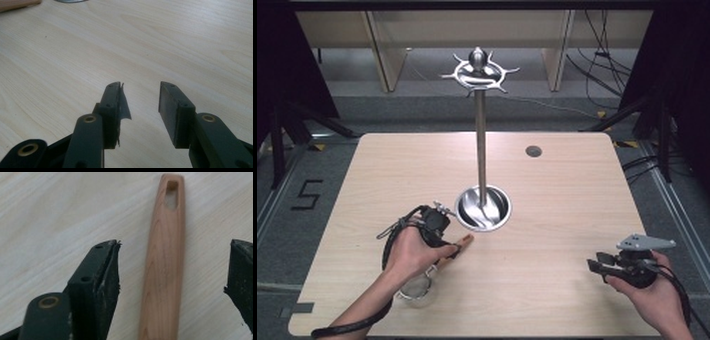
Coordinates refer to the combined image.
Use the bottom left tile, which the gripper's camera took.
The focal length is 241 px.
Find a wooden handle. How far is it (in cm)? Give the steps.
Location: (161, 274)
Endpoints: (145, 272), (182, 275)
Apparent size = √((182 − 145)² + (275 − 272)²) = 37 px
True size ≈ 2.4 cm
Distance from the camera = focal length × true size / apparent size = 241 × 2.4 / 37 = 15.6 cm
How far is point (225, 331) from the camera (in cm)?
15.8
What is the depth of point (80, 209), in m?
0.17
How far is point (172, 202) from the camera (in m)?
0.17
